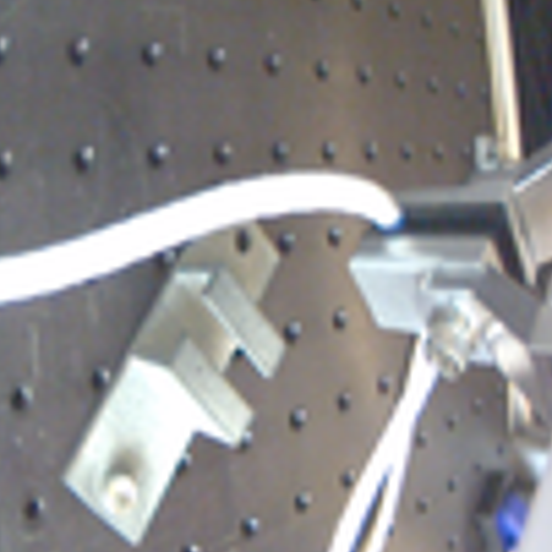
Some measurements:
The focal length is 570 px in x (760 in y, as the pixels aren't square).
Q: Is point (374, 13) nearer to the point the photo was taken from than point (139, 450)?
A) Yes
B) No
A: B
Q: Are the camera and point (51, 237) separated by more than 23 cm?
A) Yes
B) No
A: B
Q: Does point (423, 62) appear deeper in the image than point (13, 226)?
A) Yes
B) No
A: A
Q: Looking at this photo, what's the depth of point (122, 467)?
A) 17 cm
B) 10 cm
A: A
Q: Tell me the distance between point (139, 450) and point (423, 62).
A) 36 cm
B) 19 cm
C) 10 cm
D) 6 cm
A: B
Q: What's the distance from my viewpoint to point (270, 357)?
A) 17 cm
B) 4 cm
C) 8 cm
A: A
